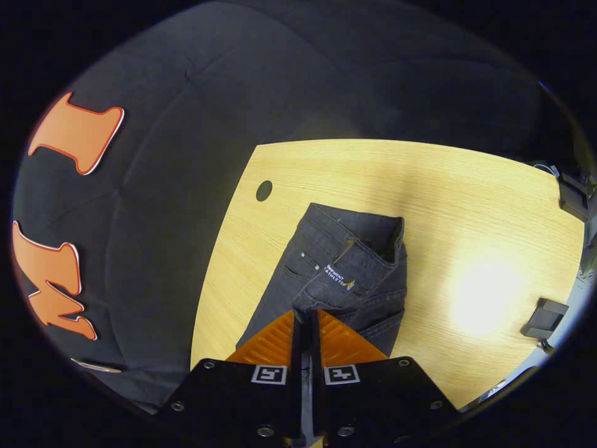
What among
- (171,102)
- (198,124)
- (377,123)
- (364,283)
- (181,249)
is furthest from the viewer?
(377,123)

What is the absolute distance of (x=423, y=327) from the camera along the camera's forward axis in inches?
6.76

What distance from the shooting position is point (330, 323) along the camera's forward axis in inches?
4.26

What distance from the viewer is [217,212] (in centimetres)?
49.9

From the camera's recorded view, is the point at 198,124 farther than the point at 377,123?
No

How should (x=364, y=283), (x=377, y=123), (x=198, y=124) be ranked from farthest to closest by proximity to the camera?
1. (x=377, y=123)
2. (x=198, y=124)
3. (x=364, y=283)

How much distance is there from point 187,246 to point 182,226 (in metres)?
0.064

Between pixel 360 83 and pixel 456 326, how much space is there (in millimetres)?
721

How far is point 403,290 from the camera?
0.196 metres

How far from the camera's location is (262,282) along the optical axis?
364 millimetres

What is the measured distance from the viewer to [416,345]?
16.7cm

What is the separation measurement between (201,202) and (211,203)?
0.104ft

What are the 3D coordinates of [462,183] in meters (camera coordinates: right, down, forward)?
(0.217, -0.063, 0.193)

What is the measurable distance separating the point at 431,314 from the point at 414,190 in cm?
18.6

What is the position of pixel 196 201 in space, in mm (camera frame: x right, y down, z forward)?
(-247, -62, 436)

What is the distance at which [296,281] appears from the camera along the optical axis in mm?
308

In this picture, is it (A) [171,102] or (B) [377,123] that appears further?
(B) [377,123]

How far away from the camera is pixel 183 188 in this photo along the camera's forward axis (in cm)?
39.5

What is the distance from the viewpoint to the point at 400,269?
20.6cm

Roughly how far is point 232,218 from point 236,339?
1.114 ft

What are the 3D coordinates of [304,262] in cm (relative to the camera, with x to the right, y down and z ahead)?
(0.9, 7.0, 31.0)

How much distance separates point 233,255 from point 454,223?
1.437ft

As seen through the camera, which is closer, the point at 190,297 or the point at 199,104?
the point at 199,104
